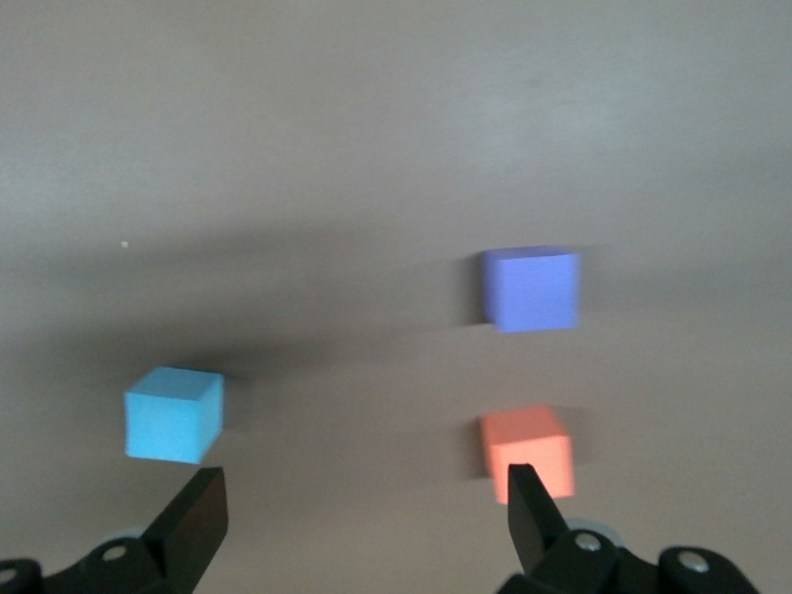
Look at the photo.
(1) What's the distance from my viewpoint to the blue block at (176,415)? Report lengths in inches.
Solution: 15.8in
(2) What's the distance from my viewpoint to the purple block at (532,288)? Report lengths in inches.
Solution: 14.7in
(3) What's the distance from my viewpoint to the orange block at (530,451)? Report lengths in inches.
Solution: 16.3in
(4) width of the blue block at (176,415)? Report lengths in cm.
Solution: 8.7cm
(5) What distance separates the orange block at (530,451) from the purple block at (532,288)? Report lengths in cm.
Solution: 14.5cm
